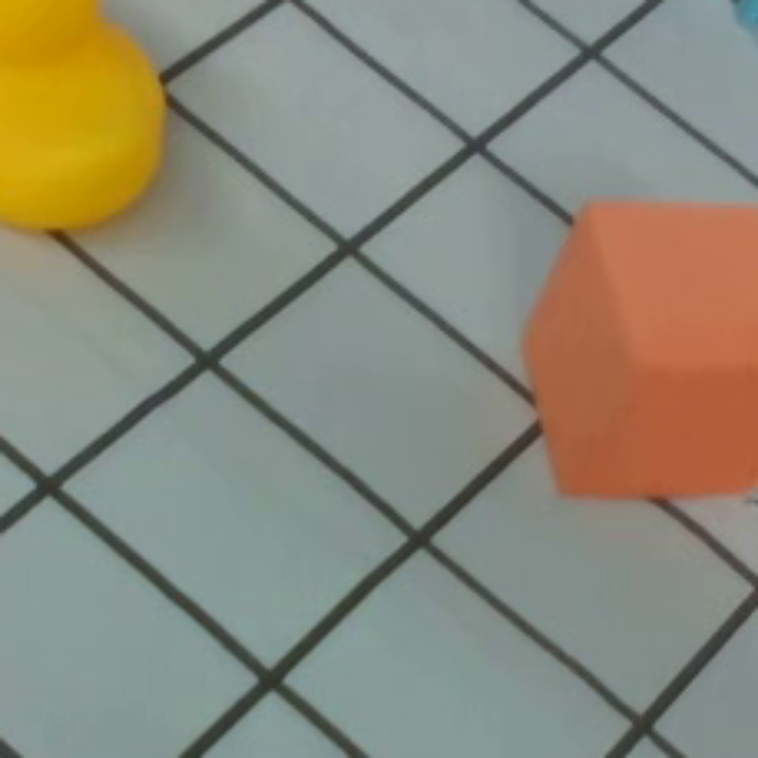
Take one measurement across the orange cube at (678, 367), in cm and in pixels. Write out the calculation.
True span: about 4.9 cm
Endpoints: (678, 206), (678, 494)
Span in pixels = 494 - 206 = 288 px
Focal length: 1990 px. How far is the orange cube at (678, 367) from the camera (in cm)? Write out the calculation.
Distance from the camera = focal length * true span / span in pixels = 1990 * 4.9 / 288 = 33.9 cm
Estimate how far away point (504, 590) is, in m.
0.34
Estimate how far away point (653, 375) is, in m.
0.32
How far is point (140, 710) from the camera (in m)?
0.31
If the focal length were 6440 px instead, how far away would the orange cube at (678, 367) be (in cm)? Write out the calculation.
Distance from the camera = focal length * true span / span in pixels = 6440 * 4.9 / 288 = 109.6 cm
